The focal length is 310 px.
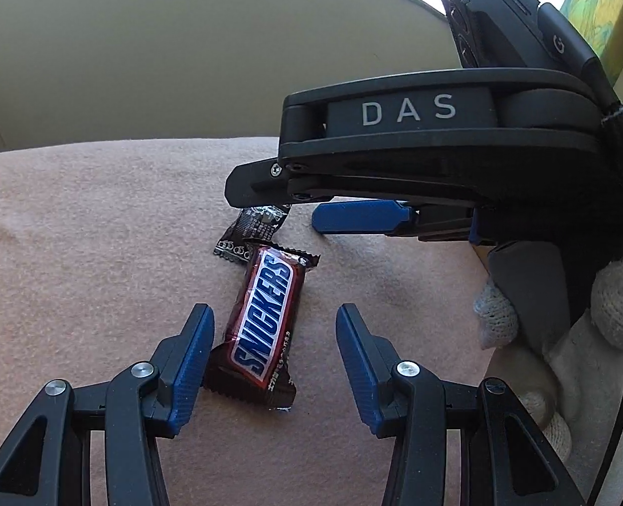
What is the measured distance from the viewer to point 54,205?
0.123m

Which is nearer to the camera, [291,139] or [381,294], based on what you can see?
[291,139]

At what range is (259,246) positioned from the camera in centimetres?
14.4

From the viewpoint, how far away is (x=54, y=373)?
0.085m

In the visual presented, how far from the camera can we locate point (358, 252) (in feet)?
0.613

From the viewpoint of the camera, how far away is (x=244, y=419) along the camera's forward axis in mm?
110

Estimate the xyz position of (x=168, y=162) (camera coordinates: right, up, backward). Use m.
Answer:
(-0.089, 0.056, -0.171)

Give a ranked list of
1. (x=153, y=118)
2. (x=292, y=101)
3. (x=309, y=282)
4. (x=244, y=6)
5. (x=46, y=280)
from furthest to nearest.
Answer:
(x=153, y=118), (x=244, y=6), (x=309, y=282), (x=46, y=280), (x=292, y=101)

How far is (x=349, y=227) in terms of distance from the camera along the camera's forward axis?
17.1cm

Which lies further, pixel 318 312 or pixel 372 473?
pixel 318 312

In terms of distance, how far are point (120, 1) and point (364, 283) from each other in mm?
531

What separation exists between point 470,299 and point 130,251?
0.728ft

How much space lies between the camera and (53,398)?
0.174 ft

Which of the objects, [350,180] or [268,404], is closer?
[350,180]

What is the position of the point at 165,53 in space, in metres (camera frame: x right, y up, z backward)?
(-0.244, 0.345, -0.403)

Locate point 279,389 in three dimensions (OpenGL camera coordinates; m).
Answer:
(-0.012, -0.055, -0.115)

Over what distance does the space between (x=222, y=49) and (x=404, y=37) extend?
0.428 meters

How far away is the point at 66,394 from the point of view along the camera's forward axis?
56 mm

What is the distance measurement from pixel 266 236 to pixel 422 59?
75.6 cm

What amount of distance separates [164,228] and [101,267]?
0.039 m

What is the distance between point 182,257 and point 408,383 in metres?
0.116

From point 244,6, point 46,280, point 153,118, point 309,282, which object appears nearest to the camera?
point 46,280

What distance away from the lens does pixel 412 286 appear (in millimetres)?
189
